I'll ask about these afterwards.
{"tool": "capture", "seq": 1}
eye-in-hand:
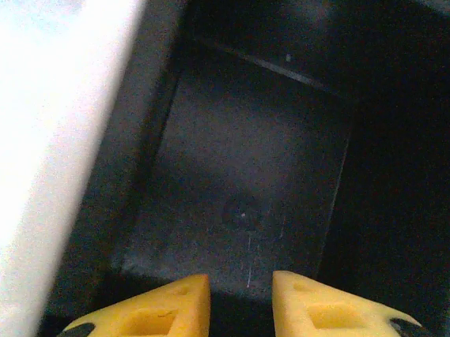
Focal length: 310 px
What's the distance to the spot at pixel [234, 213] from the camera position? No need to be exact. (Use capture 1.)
152 mm
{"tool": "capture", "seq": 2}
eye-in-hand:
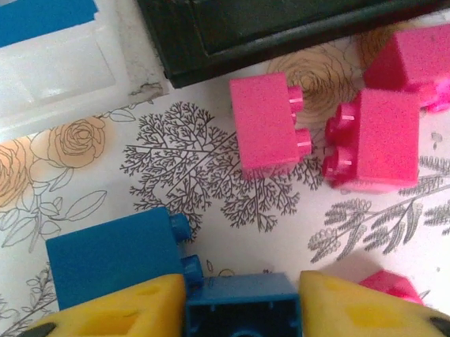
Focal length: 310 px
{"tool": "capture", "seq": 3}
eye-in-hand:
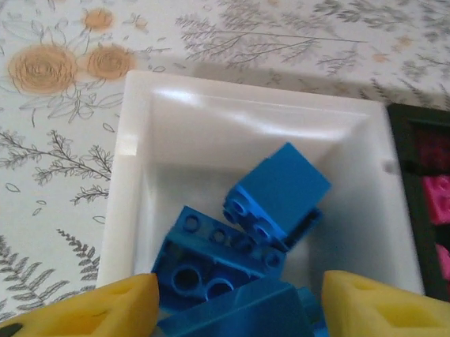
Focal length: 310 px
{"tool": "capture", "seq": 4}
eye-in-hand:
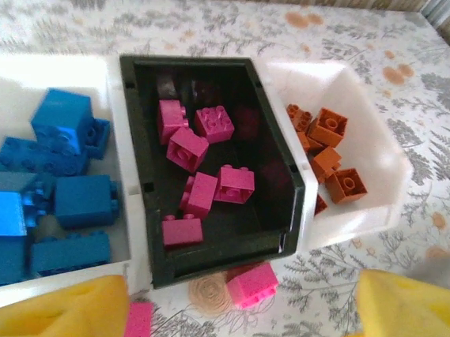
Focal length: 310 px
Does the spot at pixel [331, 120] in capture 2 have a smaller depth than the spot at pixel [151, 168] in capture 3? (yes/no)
yes
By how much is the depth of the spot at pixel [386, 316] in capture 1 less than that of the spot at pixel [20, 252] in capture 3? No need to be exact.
103 mm
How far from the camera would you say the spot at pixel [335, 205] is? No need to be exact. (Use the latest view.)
326 mm
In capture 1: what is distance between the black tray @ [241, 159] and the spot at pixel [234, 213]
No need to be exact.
27 mm
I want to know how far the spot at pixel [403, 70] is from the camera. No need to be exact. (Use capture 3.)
273 mm
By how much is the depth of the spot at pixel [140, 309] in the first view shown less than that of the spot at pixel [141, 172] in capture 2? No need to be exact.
64 mm
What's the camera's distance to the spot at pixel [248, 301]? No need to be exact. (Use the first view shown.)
143 mm
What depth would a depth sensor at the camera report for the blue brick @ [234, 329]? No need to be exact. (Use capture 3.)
73 mm
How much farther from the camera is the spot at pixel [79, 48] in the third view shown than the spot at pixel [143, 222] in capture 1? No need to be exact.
74 mm
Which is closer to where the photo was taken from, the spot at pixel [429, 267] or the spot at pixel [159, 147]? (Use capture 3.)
the spot at pixel [429, 267]
